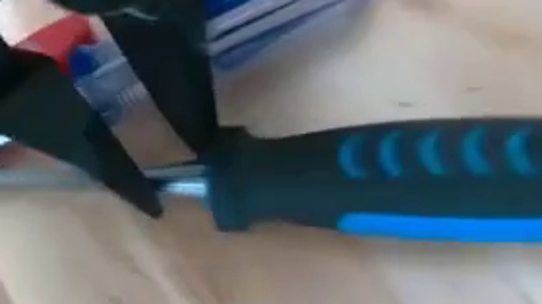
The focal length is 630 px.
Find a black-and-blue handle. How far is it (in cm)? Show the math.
Location: (473, 179)
Edges: (426, 121), (426, 239)
Span in pixels = 239 - 121 = 118 px
Real span: about 3.3 cm
Distance from the camera = focal length * real span / span in pixels = 630 * 3.3 / 118 = 17.6 cm
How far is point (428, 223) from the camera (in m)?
0.171
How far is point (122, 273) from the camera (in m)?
0.206
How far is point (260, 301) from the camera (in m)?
0.195
